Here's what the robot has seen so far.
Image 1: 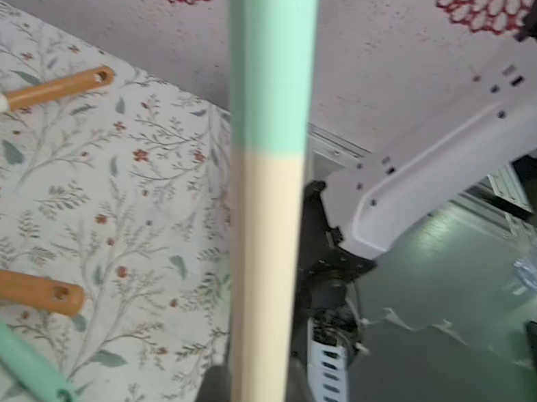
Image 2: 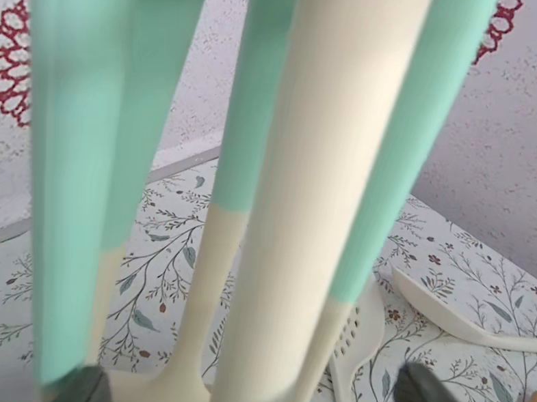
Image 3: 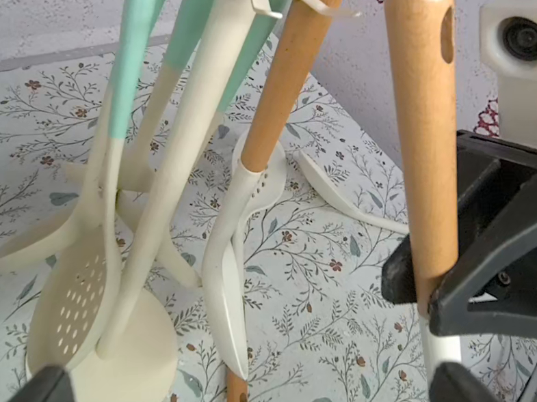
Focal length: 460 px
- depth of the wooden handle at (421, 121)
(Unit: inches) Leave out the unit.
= 5.6
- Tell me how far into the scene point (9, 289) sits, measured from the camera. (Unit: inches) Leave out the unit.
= 18.1
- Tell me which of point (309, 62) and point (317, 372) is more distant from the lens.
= point (317, 372)
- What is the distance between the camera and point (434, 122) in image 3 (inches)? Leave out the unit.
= 5.5
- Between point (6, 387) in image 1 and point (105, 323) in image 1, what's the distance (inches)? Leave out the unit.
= 3.3
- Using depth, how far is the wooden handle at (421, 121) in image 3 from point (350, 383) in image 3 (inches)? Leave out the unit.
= 18.0
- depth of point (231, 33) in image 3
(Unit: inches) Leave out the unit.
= 8.0
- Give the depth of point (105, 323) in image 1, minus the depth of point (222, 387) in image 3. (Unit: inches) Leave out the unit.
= -2.7
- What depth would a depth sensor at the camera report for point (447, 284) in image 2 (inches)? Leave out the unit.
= 23.6
